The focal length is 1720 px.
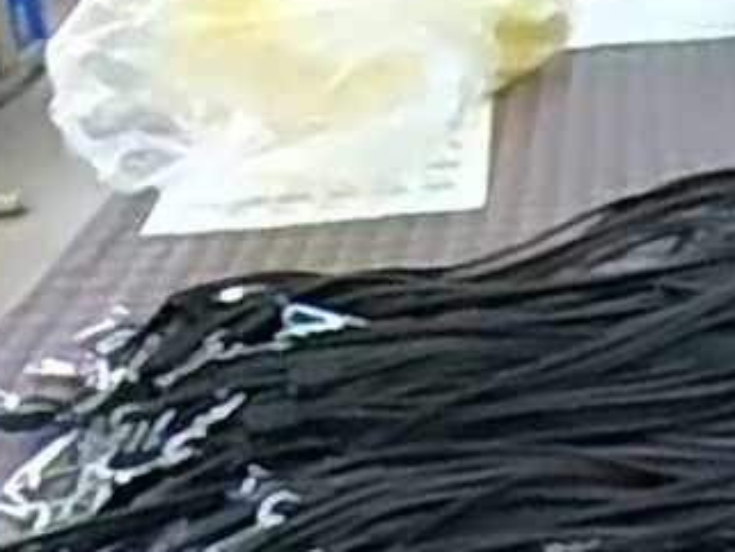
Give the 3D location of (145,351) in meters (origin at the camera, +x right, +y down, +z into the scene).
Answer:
(-0.100, 0.034, 0.778)

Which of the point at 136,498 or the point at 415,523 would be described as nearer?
the point at 415,523

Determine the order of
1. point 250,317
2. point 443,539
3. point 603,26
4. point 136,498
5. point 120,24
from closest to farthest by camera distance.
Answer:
1. point 443,539
2. point 136,498
3. point 250,317
4. point 120,24
5. point 603,26

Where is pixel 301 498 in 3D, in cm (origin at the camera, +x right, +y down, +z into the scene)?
(-2.4, 8.0, 62.0)

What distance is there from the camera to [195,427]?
721mm

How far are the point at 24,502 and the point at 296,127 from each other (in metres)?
0.411

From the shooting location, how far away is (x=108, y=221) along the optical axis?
42.95 inches

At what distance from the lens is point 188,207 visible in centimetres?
111.1

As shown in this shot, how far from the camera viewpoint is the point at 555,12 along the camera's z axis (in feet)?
4.146

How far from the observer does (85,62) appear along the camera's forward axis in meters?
1.009

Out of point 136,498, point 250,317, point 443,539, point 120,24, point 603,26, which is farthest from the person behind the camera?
point 603,26

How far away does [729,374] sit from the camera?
0.709 m

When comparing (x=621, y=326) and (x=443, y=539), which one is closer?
(x=443, y=539)

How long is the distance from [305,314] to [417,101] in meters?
0.349

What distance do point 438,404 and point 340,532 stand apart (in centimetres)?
13.2

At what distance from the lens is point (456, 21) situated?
108.9 cm

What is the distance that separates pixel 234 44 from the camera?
1.067m

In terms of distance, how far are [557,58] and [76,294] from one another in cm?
48.2

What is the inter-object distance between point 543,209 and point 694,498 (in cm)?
45.3

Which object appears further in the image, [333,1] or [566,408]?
[333,1]

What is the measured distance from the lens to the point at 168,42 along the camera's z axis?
103.8cm

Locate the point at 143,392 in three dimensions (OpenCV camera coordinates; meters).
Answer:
(-0.099, 0.051, 0.758)

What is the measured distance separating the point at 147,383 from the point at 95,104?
1.011 ft
